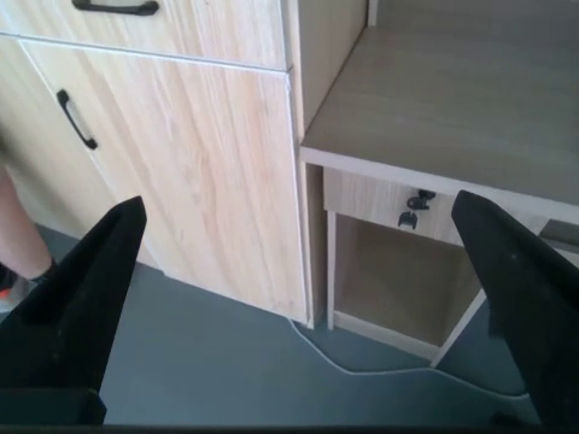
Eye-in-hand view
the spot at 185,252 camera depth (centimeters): 92.8
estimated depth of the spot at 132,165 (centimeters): 71.4
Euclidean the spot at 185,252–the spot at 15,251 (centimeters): 39.6
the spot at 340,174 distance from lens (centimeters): 54.9
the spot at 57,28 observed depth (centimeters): 51.6
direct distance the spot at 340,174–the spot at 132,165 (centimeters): 40.2
